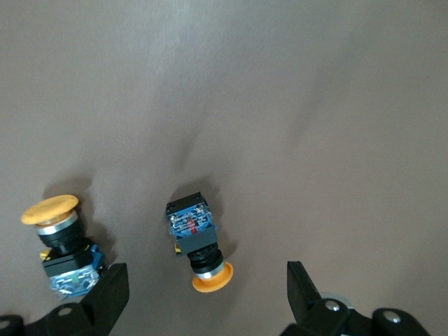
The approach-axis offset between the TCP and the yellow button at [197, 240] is 2.4 in.
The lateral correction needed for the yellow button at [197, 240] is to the left.
